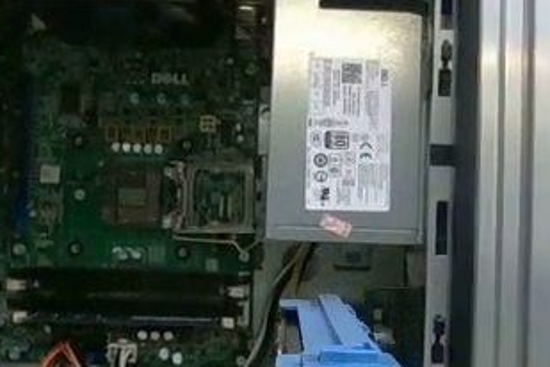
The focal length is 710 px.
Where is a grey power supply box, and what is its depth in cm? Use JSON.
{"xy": [347, 127], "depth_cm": 35.8}
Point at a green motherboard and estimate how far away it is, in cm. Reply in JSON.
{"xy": [109, 180], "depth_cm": 49.2}
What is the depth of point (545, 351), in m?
0.520
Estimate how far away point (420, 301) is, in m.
0.351
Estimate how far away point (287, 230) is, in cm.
35.5
